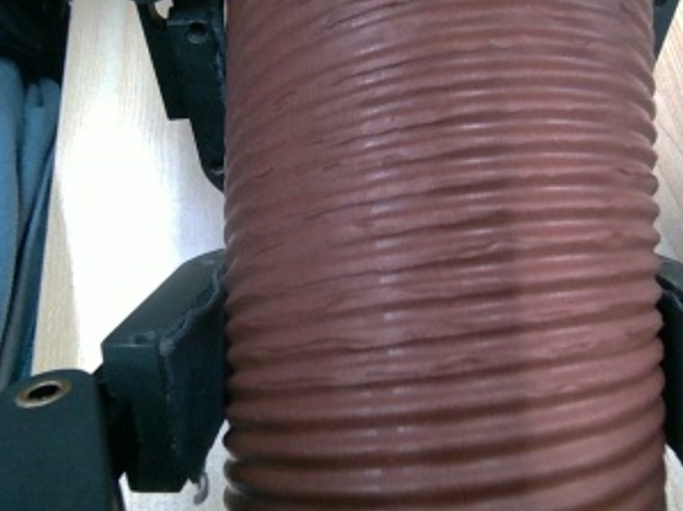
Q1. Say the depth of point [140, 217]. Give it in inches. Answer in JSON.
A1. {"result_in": 8.0}

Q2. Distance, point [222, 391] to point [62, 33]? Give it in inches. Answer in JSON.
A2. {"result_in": 10.2}

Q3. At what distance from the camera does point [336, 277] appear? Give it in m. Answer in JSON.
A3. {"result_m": 0.061}

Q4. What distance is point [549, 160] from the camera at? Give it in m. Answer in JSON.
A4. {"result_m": 0.059}

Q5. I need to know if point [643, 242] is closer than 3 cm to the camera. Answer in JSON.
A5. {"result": false}

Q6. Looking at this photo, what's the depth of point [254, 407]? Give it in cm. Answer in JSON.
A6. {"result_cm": 6.8}

